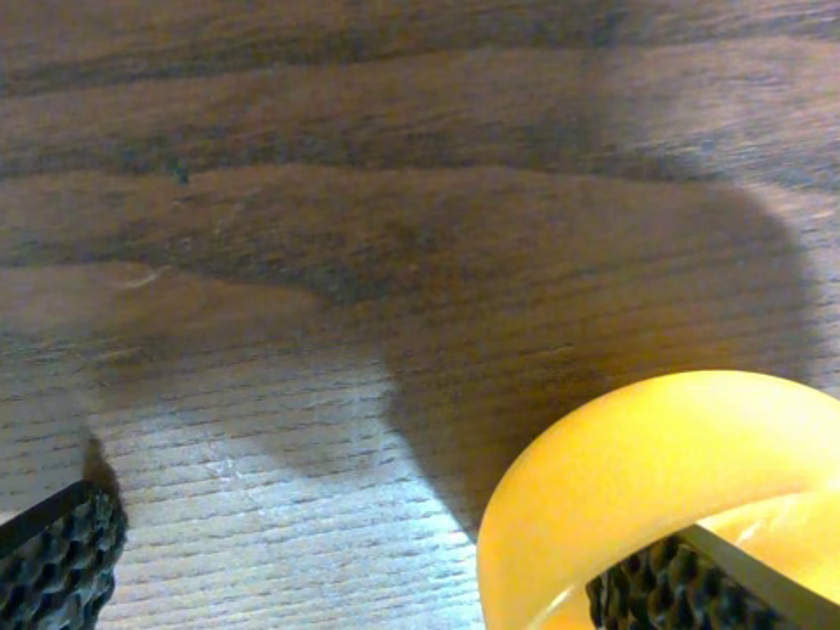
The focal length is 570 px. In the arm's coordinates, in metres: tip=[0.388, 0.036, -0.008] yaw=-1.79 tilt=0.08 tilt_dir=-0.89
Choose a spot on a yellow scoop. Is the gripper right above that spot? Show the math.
Yellow scoop: at (728, 452)
Spot straight below the gripper: (348, 505)
Gap right in the image ≈ 0.044 m
Gap up in the image ≈ 0.026 m
Image right, in the arm's axes = (cos(yaw), sin(yaw)) = (cos(-1.79), sin(-1.79)) = (-0.217, -0.976)
Image up, in the arm's axes = (-sin(yaw), cos(yaw)) = (0.976, -0.217)
Move = gap right × image right + gap up × image up = 0.044 × (-0.217, -0.976) + 0.026 × (0.976, -0.217) = (0.016, -0.049) m
Target = tip + move = (0.388, 0.036) + (0.016, -0.049) = (0.404, -0.013) m
Distance to move = √(0.016² + (-0.049)²) = 0.052 m
Lined up (within 0.02 m)? 0.052 ≥ 0.02, so no
